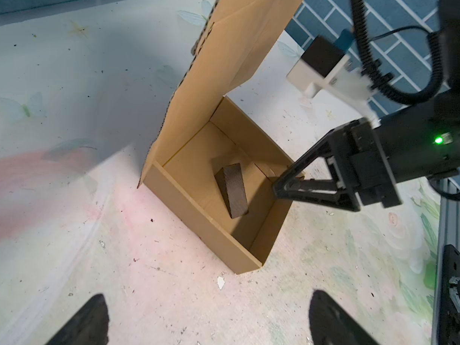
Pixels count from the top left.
fingertips → the box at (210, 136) = 28.4 centimeters.
